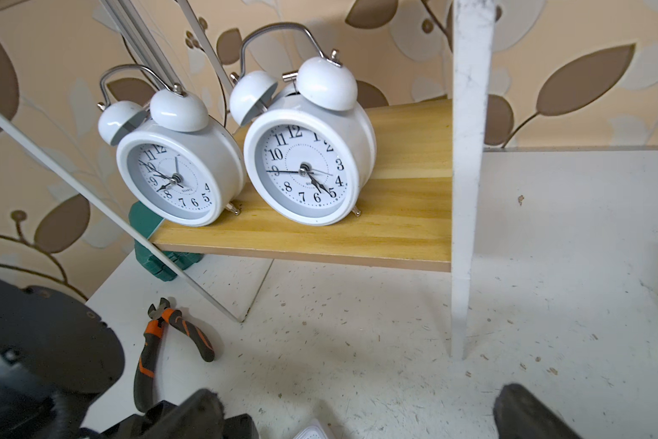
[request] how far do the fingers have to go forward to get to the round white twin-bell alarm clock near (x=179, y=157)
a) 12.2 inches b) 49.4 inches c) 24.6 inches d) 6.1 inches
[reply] d)
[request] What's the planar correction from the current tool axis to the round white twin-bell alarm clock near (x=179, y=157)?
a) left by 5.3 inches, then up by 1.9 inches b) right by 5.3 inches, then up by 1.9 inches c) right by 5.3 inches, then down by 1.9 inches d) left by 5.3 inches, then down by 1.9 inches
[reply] a)
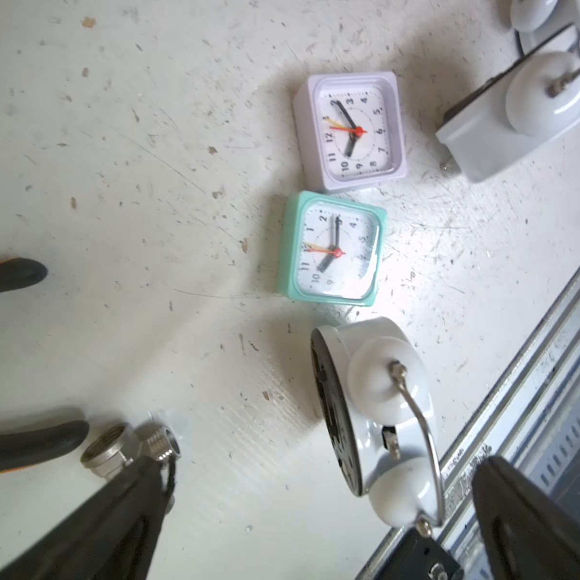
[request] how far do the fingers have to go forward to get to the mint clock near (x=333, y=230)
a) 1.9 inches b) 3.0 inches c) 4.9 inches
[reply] c)
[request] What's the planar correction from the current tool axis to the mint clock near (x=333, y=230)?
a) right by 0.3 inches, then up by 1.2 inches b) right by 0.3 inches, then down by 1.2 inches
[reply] a)
